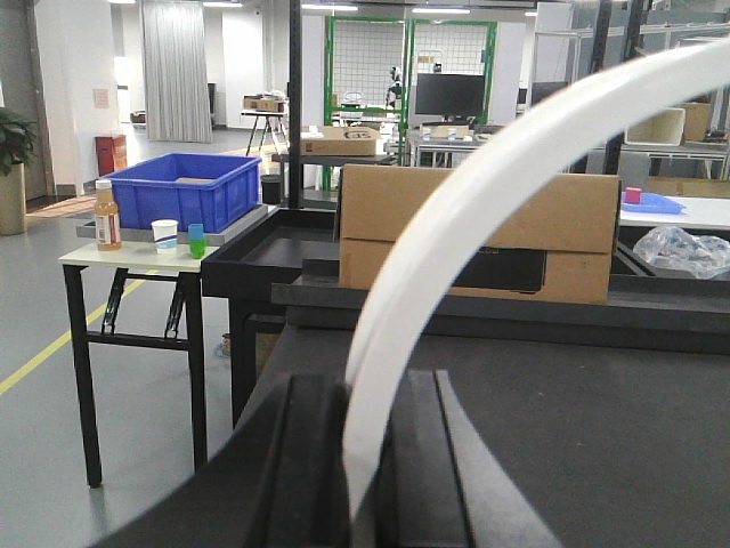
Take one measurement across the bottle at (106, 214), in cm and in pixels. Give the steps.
Real span ~ 19.0 cm
Opposite edges: (103, 179), (109, 249)
Span in pixels = sqrt((109 - 103)**2 + (249 - 179)**2) = 70 px
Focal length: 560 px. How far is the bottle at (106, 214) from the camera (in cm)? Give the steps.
Depth = focal length * real span / span in pixels = 560 * 19.0 / 70 = 152.0 cm
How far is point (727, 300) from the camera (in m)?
1.160
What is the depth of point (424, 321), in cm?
8.3
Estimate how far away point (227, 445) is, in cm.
8.7
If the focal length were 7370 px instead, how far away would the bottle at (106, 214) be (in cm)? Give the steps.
Depth = focal length * real span / span in pixels = 7370 * 19.0 / 70 = 2000.4 cm
